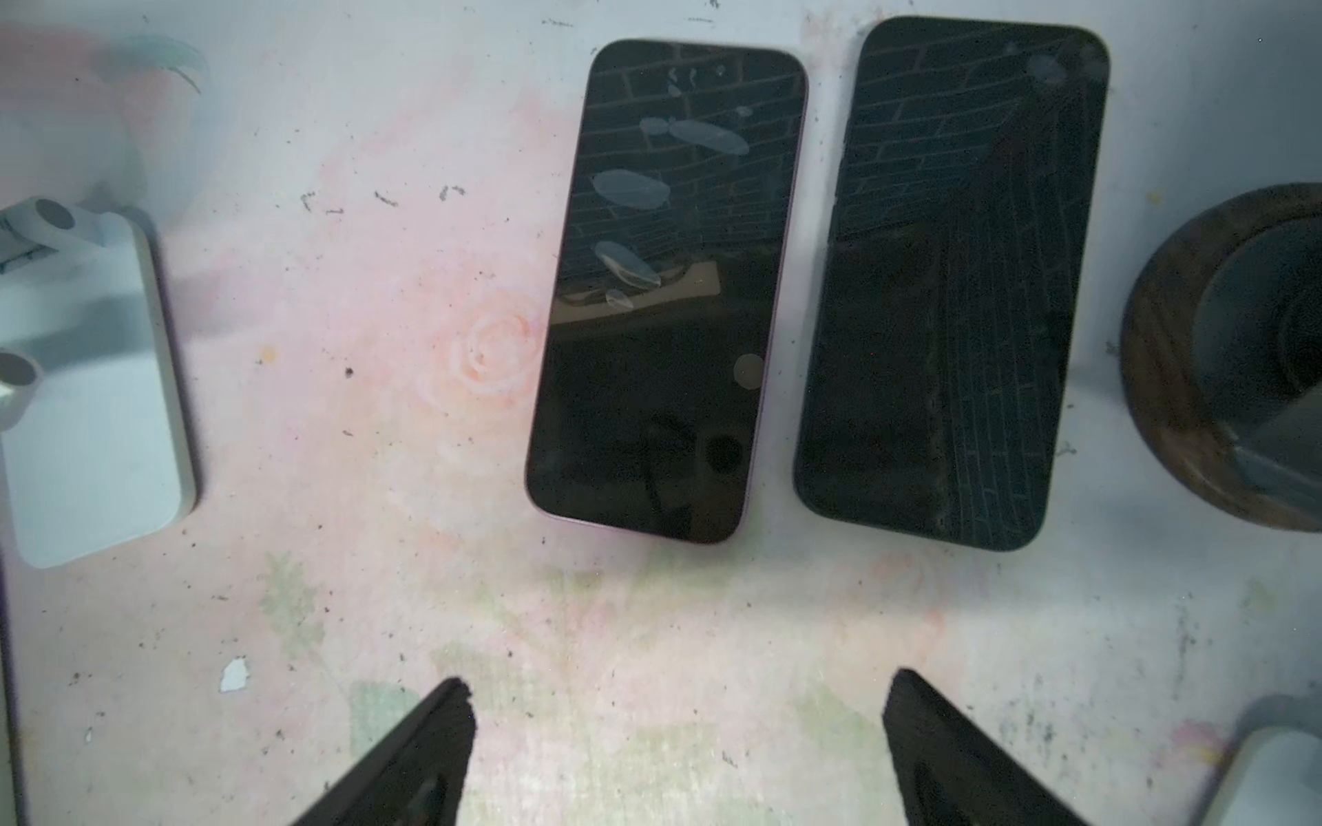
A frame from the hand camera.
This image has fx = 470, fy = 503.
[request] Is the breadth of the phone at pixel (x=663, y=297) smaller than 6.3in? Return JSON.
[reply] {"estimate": true}
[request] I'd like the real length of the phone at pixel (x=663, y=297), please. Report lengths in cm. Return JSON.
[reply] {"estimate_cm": 14.6}
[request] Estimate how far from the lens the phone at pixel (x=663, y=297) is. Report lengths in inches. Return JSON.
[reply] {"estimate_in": 5.8}
